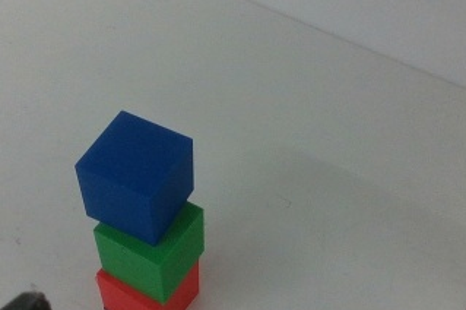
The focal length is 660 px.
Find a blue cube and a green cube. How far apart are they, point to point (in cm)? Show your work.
Blue cube: pixel (136, 163), depth ≈ 37.2 cm
Green cube: pixel (152, 268), depth ≈ 39.4 cm
Difference in the image plane ≈ 6.3 cm
Depth difference = 39.4 - 37.2 = 2.2 cm
Total distance = √(difference in the image plane² + depth difference²) = √(6.3² + 2.2²) = 6.7 cm
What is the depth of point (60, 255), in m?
0.501
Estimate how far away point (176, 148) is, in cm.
37.9
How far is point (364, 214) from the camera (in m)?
0.542
